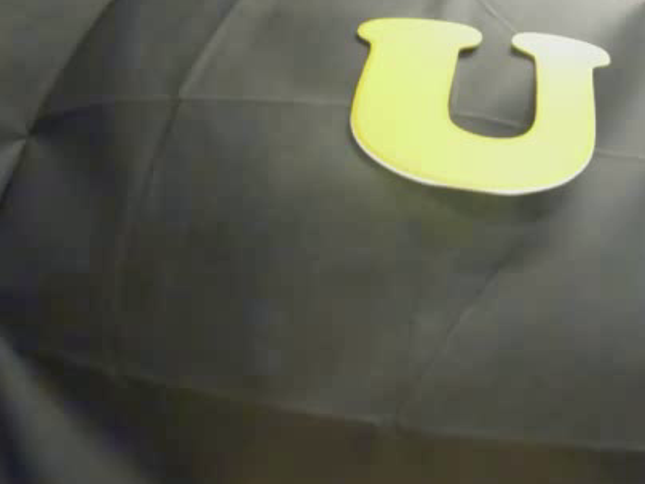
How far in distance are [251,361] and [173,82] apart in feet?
1.642

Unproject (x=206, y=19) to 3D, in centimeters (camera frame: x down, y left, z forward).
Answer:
(-46.1, 21.5, 82.5)

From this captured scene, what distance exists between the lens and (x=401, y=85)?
0.711 meters

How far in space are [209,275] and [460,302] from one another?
12.31 inches

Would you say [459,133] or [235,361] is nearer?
[235,361]

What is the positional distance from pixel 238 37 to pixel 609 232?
2.201 feet

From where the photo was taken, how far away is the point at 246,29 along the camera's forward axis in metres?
0.814

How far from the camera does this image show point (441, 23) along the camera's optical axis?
772 millimetres

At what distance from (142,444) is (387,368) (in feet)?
1.145

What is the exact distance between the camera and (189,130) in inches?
27.79

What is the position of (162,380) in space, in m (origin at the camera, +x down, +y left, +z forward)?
(0.190, 0.208, 0.603)

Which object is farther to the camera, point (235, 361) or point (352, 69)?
point (352, 69)

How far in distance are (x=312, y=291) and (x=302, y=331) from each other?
5.6 centimetres

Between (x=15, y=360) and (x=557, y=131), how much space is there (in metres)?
0.822

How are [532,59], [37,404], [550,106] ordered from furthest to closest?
[532,59], [550,106], [37,404]

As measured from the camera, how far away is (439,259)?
0.612 metres

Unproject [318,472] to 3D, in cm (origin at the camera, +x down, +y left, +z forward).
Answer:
(31.7, 1.1, 56.5)

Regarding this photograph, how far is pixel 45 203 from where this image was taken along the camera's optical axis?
67.3cm

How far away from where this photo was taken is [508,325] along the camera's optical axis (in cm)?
57.1

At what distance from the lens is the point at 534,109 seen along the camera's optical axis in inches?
26.44

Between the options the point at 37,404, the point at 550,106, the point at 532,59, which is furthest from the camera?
the point at 532,59

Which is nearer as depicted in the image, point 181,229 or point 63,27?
point 181,229

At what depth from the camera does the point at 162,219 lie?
2.161ft
